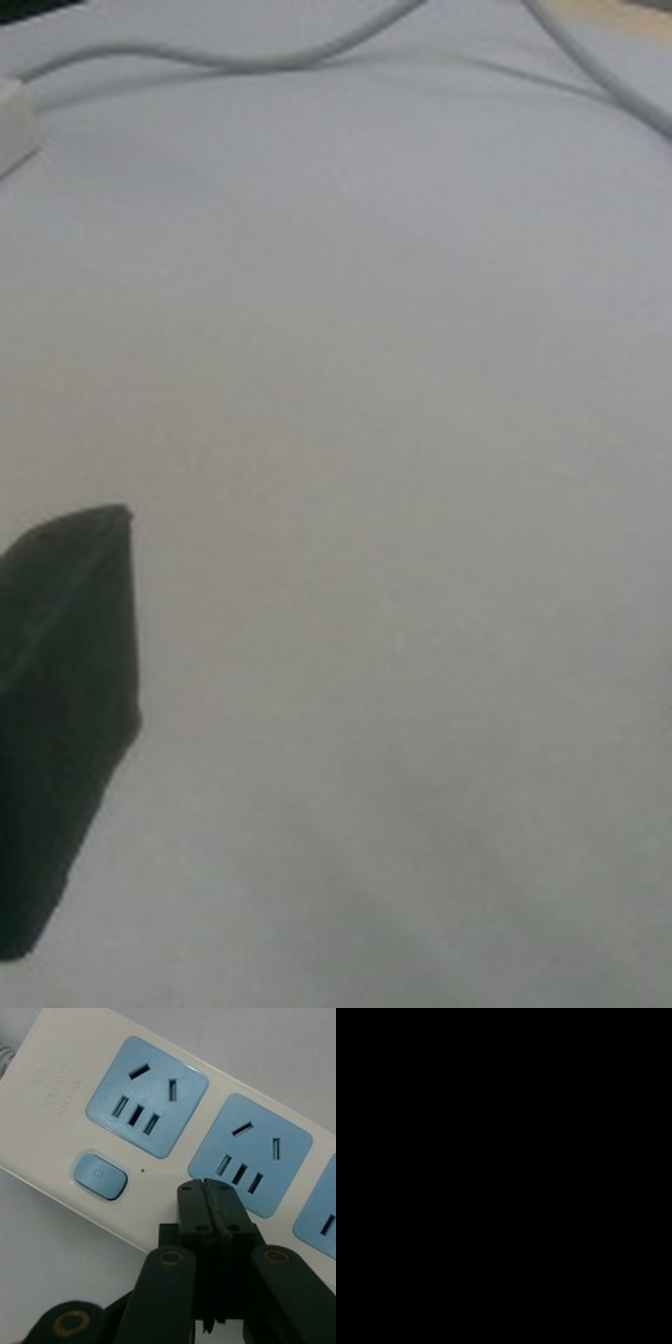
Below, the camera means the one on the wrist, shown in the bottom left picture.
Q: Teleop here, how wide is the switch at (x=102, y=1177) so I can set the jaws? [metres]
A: 0.012 metres
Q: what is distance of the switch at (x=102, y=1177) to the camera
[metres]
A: 0.115 metres
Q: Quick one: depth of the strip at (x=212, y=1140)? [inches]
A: 4.7 inches
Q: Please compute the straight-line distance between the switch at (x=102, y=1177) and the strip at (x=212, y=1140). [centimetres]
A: 4.3 centimetres
